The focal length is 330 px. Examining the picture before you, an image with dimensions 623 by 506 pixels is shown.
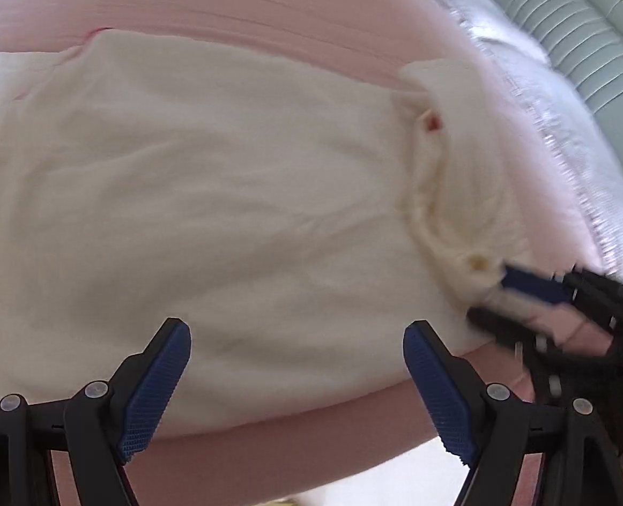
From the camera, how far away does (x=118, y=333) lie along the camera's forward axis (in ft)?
0.409

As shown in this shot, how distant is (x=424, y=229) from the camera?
8.65 inches

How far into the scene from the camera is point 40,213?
0.123 metres

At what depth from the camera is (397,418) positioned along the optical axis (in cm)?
16.8

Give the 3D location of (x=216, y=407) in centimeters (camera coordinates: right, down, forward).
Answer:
(-4.1, 6.9, 13.2)

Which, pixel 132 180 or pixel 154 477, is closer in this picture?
pixel 154 477

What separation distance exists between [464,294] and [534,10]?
1204mm

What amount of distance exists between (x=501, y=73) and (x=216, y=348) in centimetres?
76.8

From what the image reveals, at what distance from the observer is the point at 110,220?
140mm

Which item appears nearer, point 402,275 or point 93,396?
point 93,396

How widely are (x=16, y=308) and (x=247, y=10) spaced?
1.030 ft

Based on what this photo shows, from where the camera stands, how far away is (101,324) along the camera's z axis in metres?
0.123

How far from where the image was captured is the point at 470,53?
51.6 cm

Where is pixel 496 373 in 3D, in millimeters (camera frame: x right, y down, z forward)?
(144, 95, 216)

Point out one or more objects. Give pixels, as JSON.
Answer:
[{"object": "grey padded headboard", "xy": [622, 54]}]

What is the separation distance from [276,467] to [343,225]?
140 mm

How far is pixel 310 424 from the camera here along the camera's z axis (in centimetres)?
14.7

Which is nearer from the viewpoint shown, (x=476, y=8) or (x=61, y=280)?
(x=61, y=280)
